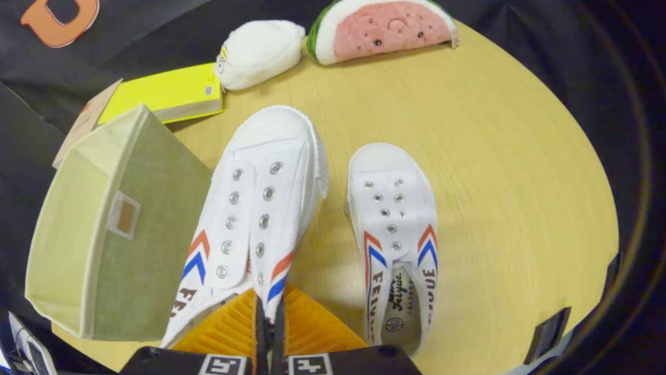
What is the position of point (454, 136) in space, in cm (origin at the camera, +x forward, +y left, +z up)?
(31.9, -17.3, 7.7)

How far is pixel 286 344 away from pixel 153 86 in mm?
572

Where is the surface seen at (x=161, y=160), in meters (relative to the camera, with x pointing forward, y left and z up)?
(0.229, 0.183, 0.034)

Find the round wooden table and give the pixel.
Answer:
(493, 152)

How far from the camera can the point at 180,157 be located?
264 mm

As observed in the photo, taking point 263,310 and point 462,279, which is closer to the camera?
point 263,310

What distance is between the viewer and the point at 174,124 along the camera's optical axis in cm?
43.9

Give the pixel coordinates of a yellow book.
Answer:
[168, 94]

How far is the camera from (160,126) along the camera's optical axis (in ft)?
0.765

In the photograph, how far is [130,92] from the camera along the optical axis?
380 mm

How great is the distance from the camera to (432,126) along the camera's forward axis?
1.092 feet

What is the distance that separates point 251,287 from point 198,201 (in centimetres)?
20.9

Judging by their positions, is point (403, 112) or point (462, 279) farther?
point (403, 112)

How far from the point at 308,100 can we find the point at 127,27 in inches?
23.28

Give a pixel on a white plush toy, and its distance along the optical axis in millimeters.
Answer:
(258, 52), 367 millimeters

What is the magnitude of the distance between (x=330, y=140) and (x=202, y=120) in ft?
0.865

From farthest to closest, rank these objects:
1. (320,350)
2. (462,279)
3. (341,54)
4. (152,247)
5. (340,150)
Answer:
(341,54) → (340,150) → (462,279) → (152,247) → (320,350)

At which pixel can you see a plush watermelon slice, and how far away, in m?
[383,25], 0.346 m

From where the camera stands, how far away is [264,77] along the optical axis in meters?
0.406

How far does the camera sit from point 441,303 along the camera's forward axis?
0.222 m

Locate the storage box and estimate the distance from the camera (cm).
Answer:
(114,239), 14.6 cm

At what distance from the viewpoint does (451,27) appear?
0.354 metres
